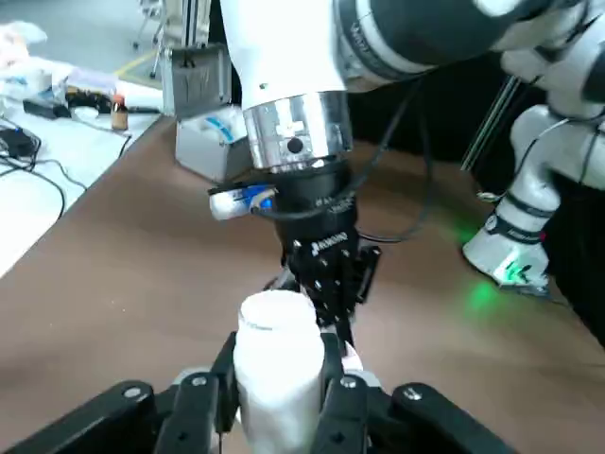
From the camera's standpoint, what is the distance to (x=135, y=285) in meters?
0.630

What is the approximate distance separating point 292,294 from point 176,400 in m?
0.054

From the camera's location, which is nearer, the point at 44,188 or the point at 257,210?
the point at 257,210

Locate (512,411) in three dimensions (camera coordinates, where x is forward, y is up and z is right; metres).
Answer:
(0.616, -0.305, 0.354)

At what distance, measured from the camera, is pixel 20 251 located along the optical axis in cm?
62.8

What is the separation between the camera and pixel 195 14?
1.084 m

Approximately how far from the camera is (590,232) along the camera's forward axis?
852 mm

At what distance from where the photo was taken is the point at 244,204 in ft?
1.197

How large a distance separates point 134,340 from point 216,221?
1.108 ft

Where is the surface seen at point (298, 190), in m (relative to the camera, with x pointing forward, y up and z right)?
(0.312, 0.035, -0.005)

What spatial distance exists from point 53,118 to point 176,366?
0.863 m

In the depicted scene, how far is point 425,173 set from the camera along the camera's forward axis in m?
1.356

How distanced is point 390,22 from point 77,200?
0.737 meters

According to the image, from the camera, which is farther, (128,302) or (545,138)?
(545,138)

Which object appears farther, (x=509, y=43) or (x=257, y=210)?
(x=509, y=43)

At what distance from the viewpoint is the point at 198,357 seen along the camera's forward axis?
0.554 metres

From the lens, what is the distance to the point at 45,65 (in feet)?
3.894

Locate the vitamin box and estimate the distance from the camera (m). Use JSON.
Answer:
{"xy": [277, 365], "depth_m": 0.119}
